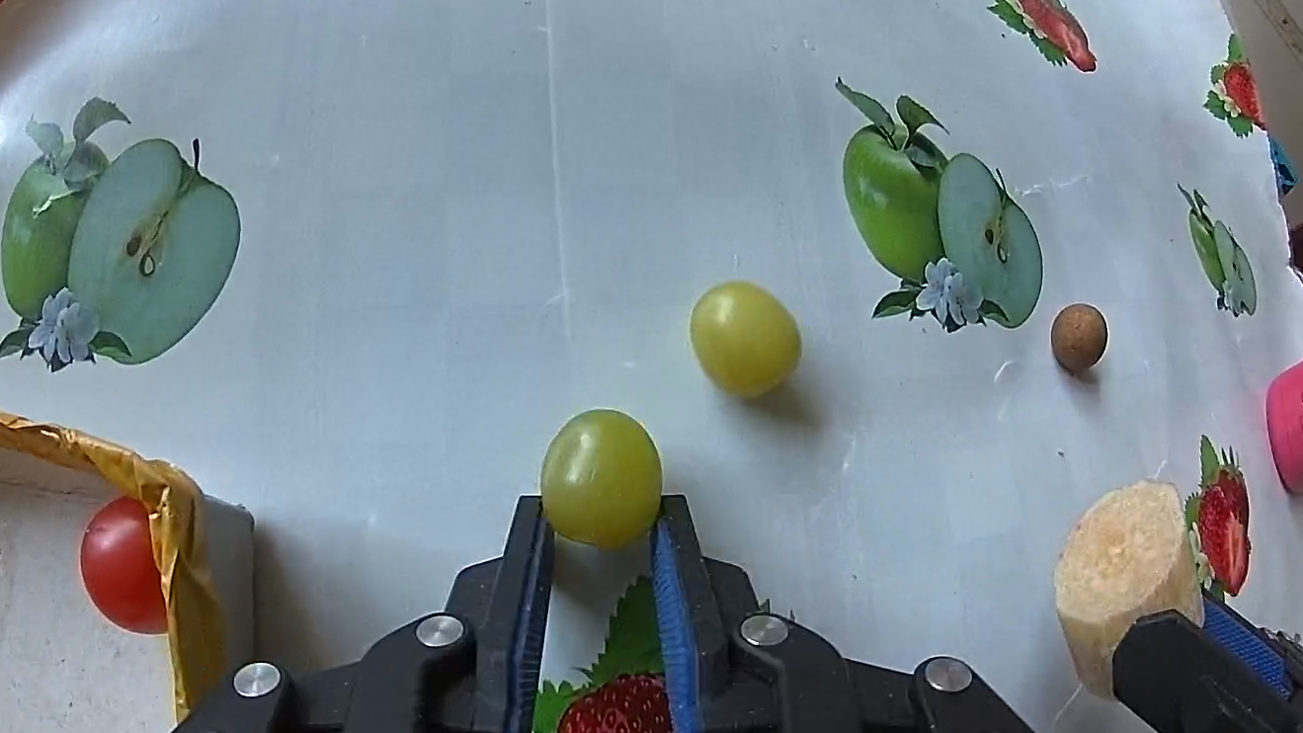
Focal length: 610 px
farther object (the yellow-rimmed white tray | the green grape) = green grape
the small brown round fruit z-depth (inches) = 6.0
the green grape width (inches) = 0.9
estimated depth of the cherry tomato (inches) = 3.2
